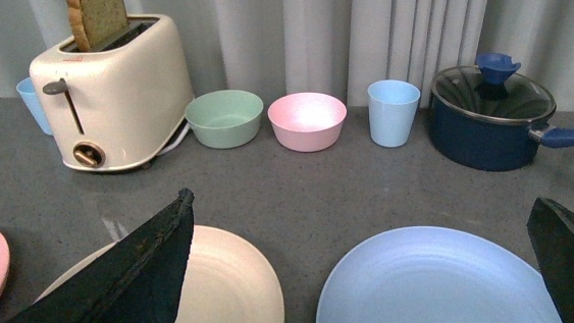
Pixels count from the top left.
To bring the blue plate at column 435, row 302 to the cream plate at column 222, row 298, should the robot move it toward the left or the right side of the image? left
Approaching the blue plate at column 435, row 302: gripper down or up in the image? down
